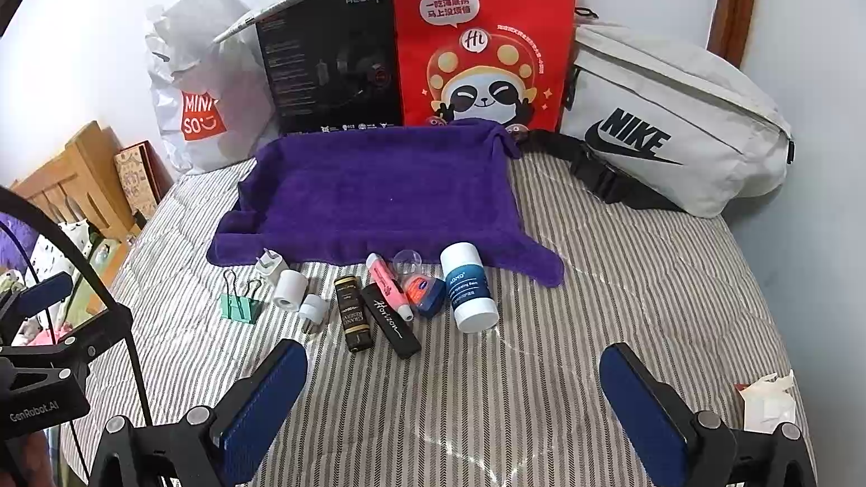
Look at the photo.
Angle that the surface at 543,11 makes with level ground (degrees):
87°
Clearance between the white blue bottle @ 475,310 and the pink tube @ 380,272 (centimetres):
3.3 centimetres
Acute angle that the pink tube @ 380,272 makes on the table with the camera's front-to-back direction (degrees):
26°
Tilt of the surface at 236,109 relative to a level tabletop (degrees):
77°
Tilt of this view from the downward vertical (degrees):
43°
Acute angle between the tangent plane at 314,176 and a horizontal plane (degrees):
2°
